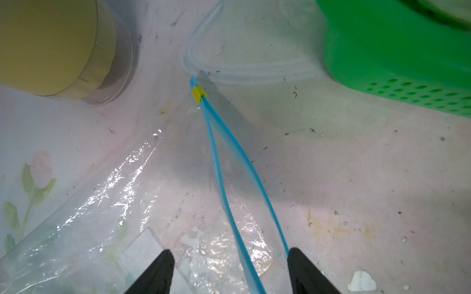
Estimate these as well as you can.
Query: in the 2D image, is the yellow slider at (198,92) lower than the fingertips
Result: No
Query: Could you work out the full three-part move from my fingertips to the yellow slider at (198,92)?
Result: Left by 31 mm, up by 68 mm and forward by 105 mm
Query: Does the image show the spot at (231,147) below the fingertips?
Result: No
